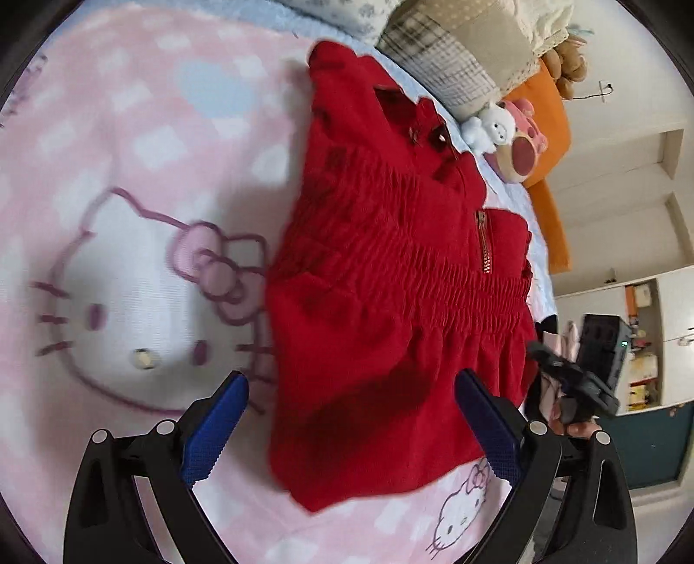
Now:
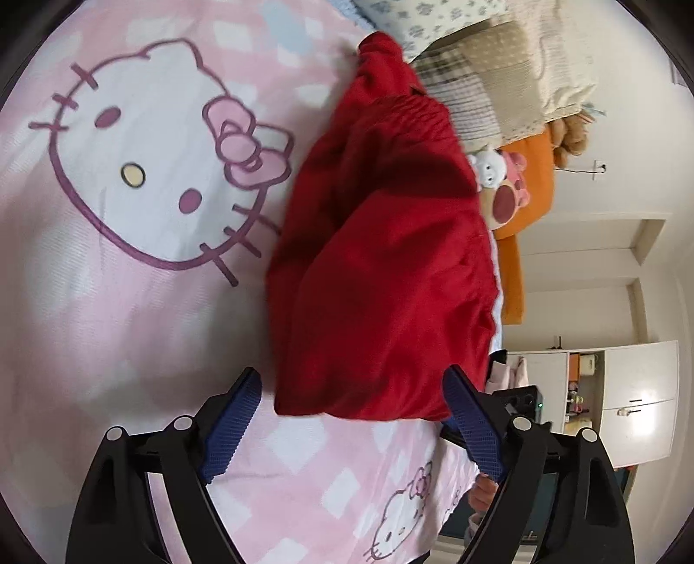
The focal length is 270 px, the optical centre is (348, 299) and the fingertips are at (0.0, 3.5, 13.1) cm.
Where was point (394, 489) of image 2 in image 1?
[447, 494]
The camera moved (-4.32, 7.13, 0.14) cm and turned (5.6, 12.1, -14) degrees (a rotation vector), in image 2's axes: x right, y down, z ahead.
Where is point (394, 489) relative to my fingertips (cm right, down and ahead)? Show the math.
Same point in image 1: (447, 494)
Lens distortion: too large to triangulate
Depth by eye ≈ 23.0 cm
Right of the camera ≈ 4.9 cm
Down from the camera ≈ 20.1 cm
Offset = (right, down, depth) - fingertips = (4.9, 20.1, 23.0) - (0.0, 3.5, 13.1) = (4.9, 16.6, 9.9) cm
Between the fingers? no
